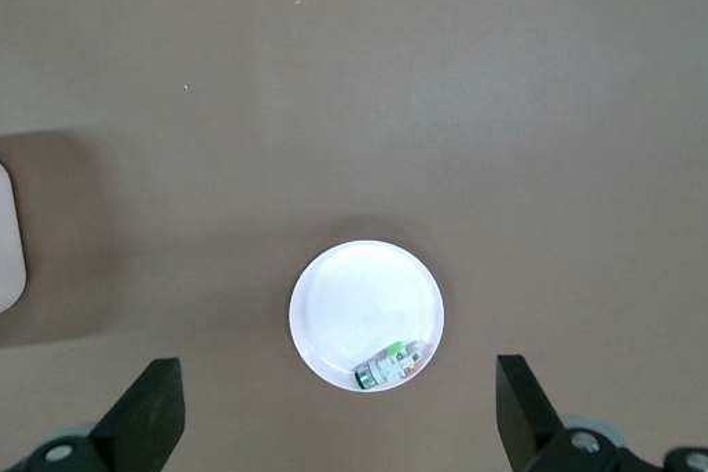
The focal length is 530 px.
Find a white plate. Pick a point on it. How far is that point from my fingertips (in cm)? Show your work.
Where the fingertips would meet: at (339, 366), depth ≈ 16.4 cm
White plate: at (358, 302), depth ≈ 64.4 cm
Ahead = object depth - fingertip depth = 64.4 - 16.4 = 48.0 cm
Right of the fingertips ≈ -0.9 cm
Down from the fingertips ≈ 9.6 cm
Distance = √(ahead² + right² + down²) = √(48.0² + (-0.9)² + 9.6²) = 49.0 cm
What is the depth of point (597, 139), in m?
0.640
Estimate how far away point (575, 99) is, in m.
0.638
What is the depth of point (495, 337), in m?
0.652
